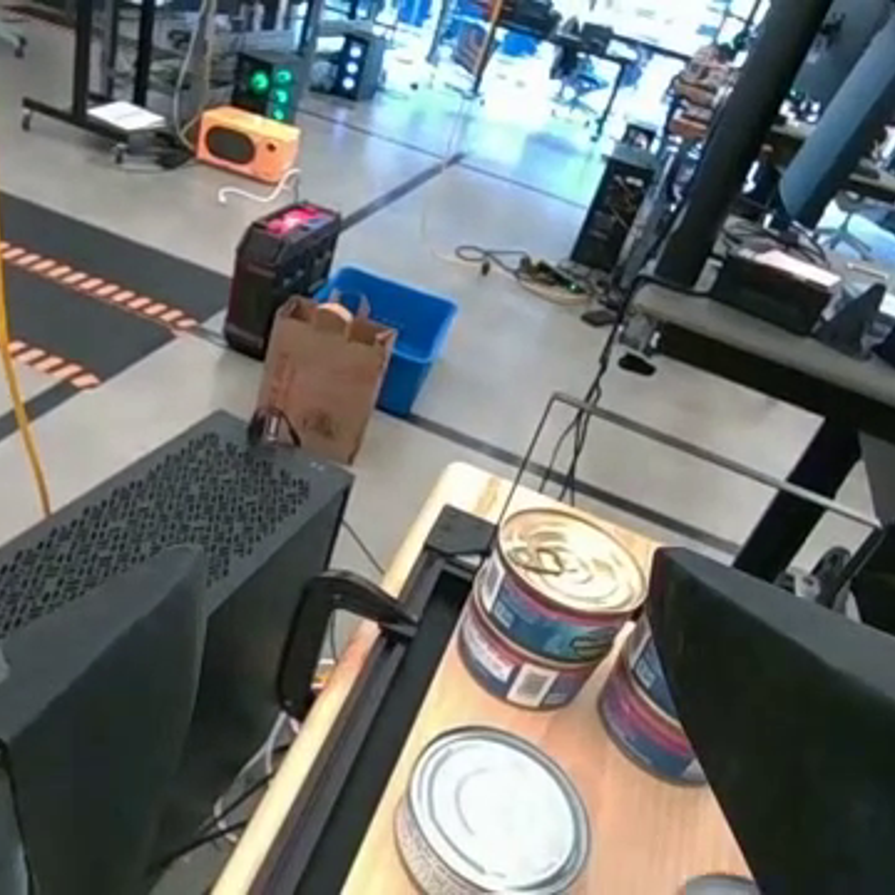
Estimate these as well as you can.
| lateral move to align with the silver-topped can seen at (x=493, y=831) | 51 mm to the right |
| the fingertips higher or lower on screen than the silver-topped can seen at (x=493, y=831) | higher |
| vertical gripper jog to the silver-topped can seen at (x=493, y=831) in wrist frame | 221 mm down |
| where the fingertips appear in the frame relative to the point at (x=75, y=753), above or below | above |
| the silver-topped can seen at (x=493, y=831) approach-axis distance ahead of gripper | 179 mm |
